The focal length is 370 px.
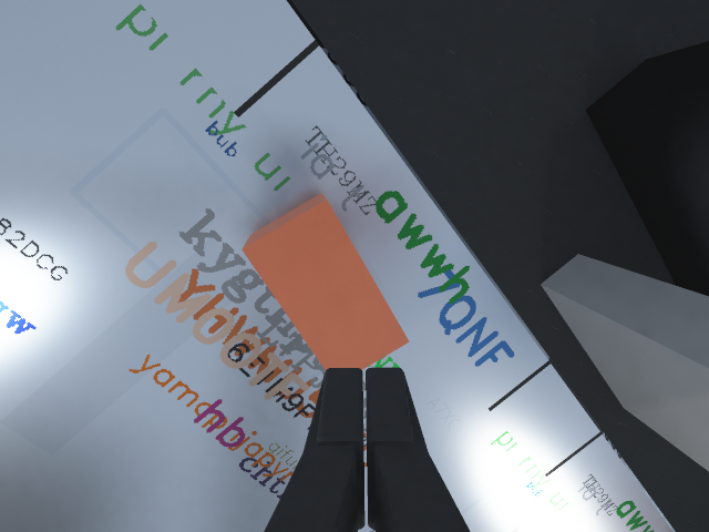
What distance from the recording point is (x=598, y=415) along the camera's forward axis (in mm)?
1412

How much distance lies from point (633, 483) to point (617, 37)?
1231 millimetres

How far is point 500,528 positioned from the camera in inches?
10.29

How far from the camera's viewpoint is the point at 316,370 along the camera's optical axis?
0.675ft

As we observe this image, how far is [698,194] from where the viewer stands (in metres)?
0.959

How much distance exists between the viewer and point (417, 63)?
978mm

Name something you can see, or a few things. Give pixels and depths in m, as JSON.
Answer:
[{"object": "block", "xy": [325, 286], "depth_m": 0.160}]

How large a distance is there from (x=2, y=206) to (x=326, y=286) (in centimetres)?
14.4

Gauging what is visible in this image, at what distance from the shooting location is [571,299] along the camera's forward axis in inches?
42.54

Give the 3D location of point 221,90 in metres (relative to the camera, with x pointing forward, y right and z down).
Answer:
(0.162, -0.058, -0.076)

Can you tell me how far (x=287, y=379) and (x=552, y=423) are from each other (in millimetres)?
175

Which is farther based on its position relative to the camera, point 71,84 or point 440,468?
point 440,468

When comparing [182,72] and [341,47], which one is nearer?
[182,72]

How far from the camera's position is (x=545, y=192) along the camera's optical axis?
113.3 centimetres

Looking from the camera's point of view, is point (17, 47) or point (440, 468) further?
point (440, 468)

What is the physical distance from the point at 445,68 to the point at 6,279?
106.1cm

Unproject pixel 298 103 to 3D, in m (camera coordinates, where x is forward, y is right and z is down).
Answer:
(0.168, -0.025, -0.073)

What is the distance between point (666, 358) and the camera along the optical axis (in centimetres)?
84.1
